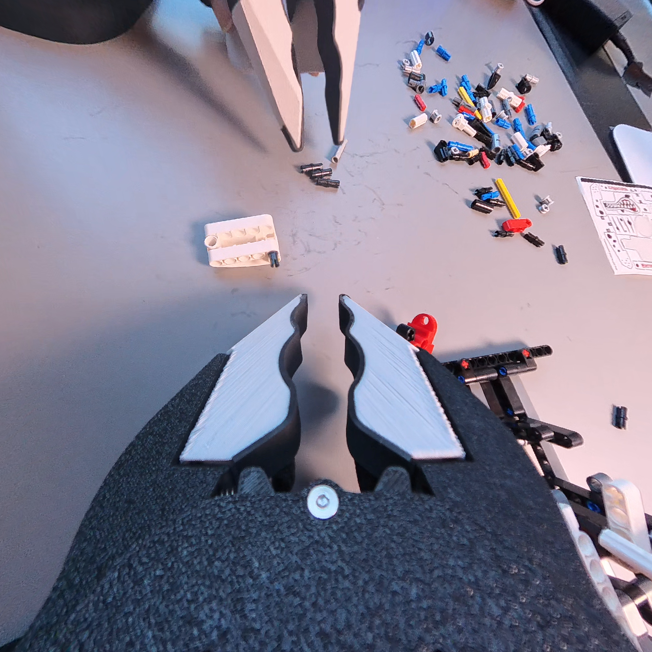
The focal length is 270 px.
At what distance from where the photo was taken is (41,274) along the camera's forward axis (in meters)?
0.138

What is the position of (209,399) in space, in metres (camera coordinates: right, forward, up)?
(-0.033, 0.078, -0.021)

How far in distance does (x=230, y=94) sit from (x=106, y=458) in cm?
24.2

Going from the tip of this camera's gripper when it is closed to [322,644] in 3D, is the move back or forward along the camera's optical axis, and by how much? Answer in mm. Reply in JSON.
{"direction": "back", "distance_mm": 116}

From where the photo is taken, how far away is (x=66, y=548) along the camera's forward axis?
111 mm

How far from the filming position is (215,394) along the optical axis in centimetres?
7.9

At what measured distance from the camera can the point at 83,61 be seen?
17.8cm

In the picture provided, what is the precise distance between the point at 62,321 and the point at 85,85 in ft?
0.513

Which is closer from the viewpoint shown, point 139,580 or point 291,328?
point 139,580

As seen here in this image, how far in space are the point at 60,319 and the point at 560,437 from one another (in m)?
0.260

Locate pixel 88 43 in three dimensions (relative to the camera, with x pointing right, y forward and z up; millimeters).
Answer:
(-158, 182, 188)

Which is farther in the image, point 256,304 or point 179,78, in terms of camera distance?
point 179,78

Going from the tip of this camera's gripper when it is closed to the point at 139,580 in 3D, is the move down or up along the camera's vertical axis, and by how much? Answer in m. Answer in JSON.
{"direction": "down", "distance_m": 0.054}

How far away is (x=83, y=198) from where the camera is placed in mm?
153

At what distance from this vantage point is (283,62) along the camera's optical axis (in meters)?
0.145

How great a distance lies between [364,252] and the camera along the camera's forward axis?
18.8cm

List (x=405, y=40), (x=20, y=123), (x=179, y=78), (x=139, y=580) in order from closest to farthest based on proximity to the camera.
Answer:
1. (x=139, y=580)
2. (x=20, y=123)
3. (x=179, y=78)
4. (x=405, y=40)

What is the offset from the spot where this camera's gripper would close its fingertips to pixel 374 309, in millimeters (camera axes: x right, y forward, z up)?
(31, 25, -4)

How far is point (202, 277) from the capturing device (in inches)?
6.17

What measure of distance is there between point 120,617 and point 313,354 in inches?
4.92

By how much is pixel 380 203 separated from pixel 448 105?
0.149m

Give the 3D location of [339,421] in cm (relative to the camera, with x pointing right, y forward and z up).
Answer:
(0.7, 15.2, -5.3)

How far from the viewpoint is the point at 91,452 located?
0.401ft

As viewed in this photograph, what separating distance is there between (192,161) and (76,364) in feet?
0.449

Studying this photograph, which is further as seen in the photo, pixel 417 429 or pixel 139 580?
pixel 417 429

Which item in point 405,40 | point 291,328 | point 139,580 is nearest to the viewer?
point 139,580

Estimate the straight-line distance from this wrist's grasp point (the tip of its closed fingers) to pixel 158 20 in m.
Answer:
0.251
